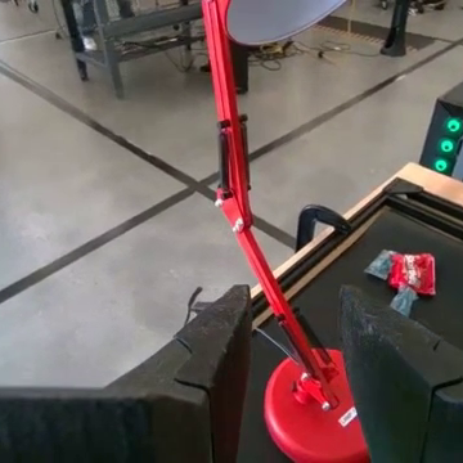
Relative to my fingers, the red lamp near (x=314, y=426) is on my right.
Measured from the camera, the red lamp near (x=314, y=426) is 469 millimetres away.
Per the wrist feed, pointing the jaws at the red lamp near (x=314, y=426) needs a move down.
